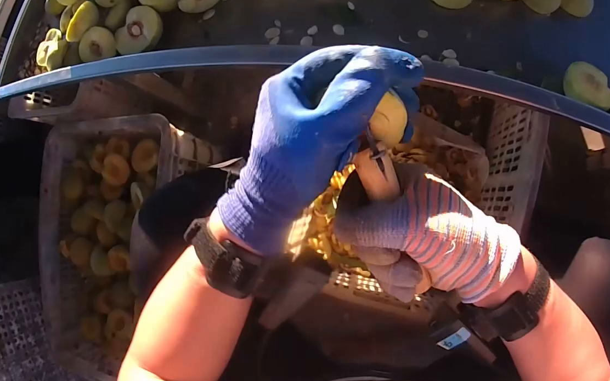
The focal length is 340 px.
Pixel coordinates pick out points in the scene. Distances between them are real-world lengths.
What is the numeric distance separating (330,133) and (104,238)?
0.611 meters

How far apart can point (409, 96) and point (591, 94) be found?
24.2cm

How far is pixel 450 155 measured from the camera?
2.165 ft

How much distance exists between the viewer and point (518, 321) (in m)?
0.200

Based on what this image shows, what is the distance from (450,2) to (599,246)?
31.5 cm

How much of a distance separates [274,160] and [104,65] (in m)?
0.314

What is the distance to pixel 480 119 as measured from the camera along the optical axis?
0.698 m

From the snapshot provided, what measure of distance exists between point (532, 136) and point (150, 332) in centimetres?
55.9

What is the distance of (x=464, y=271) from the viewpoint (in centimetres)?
20.1

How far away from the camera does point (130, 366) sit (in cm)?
22.7

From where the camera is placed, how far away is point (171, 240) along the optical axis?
11.49 inches

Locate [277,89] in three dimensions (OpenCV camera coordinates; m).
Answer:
(-0.017, -0.061, 0.196)

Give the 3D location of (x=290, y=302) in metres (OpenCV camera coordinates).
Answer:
(-0.012, 0.085, 0.246)

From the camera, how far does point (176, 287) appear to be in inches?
9.20

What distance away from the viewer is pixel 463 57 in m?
0.321

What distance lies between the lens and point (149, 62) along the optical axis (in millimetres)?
346

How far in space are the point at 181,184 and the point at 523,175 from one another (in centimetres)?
47.4

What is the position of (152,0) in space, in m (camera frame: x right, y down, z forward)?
(-0.197, -0.250, 0.352)
